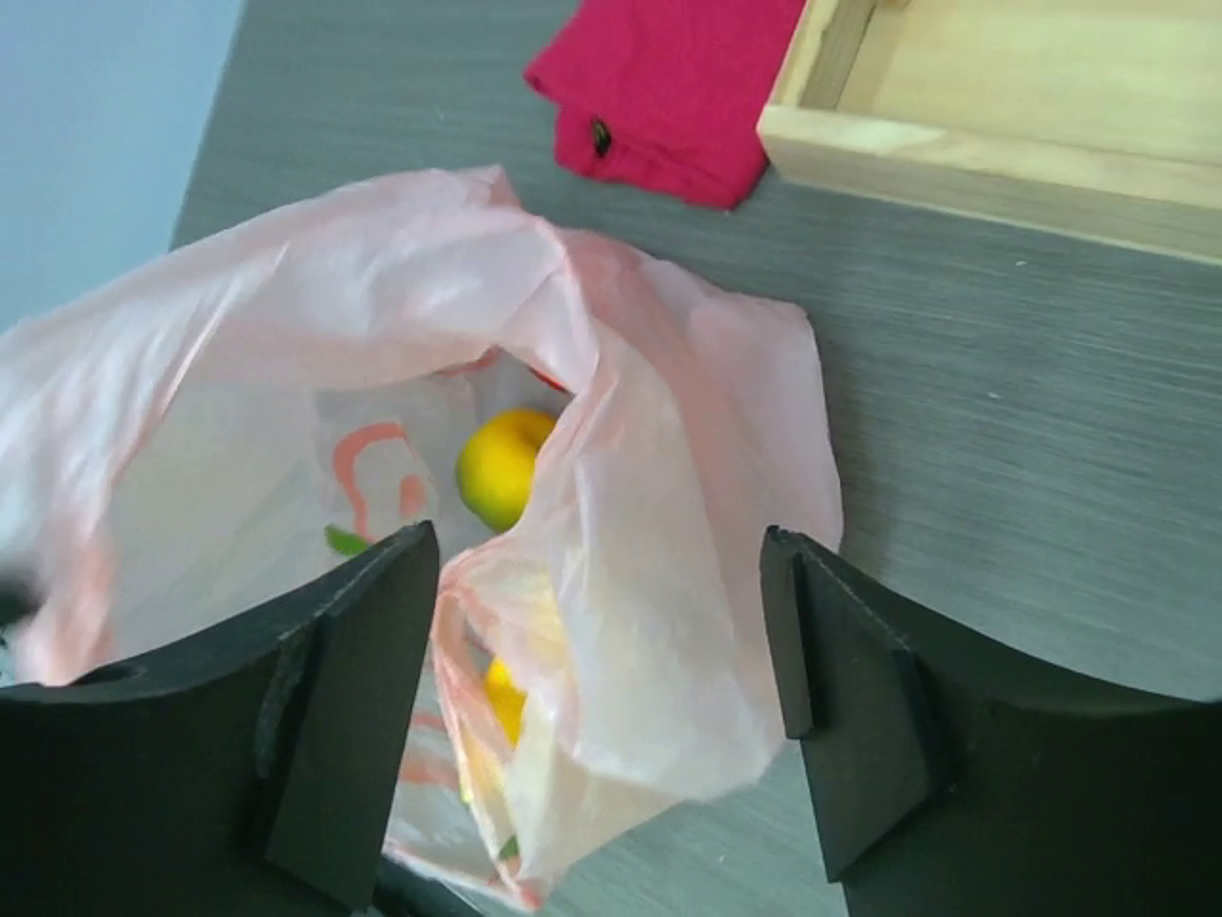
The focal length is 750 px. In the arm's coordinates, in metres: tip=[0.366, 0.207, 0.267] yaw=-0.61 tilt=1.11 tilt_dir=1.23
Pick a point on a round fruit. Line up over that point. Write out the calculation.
Round fruit: at (501, 465)
Going straight down, the gripper lands at: (845, 572)
Offset right in the image ≈ -0.161 m
Offset up in the image ≈ 0.054 m
Image right, in the arm's axes = (cos(yaw), sin(yaw)) = (cos(-0.61), sin(-0.61)) = (0.820, -0.573)
Image up, in the arm's axes = (-sin(yaw), cos(yaw)) = (0.573, 0.820)
Move = offset right × image right + offset up × image up = -0.161 × (0.820, -0.573) + 0.054 × (0.573, 0.820) = (-0.101, 0.137) m
New position = tip + move = (0.366, 0.207) + (-0.101, 0.137) = (0.265, 0.344) m
Distance to move = √((-0.101)² + 0.137²) = 0.170 m
Lined up before the move (within 0.02 m)? 0.170 ≥ 0.02, so no
